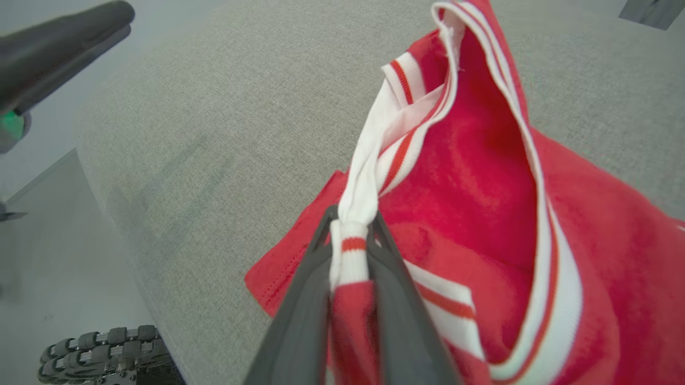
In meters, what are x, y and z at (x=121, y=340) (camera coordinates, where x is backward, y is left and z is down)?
(-0.354, 0.307, 0.210)

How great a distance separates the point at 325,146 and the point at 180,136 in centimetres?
14.9

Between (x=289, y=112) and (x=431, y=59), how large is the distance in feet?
0.446

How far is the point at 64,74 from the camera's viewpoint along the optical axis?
0.381ft

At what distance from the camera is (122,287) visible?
0.603 m

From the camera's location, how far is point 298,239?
0.502 ft

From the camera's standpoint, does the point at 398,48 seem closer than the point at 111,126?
Yes

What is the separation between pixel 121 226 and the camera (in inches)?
9.01

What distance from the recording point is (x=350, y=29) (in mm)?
281

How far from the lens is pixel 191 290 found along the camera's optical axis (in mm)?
178

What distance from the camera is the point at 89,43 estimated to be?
0.391 ft

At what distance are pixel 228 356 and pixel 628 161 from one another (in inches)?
10.44

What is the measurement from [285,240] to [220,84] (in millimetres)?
201

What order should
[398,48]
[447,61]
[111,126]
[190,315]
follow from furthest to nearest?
1. [111,126]
2. [398,48]
3. [190,315]
4. [447,61]

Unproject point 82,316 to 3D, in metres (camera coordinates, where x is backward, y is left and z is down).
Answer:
(-0.585, 0.602, 0.295)

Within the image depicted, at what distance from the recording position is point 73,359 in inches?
12.82

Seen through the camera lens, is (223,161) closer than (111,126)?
Yes

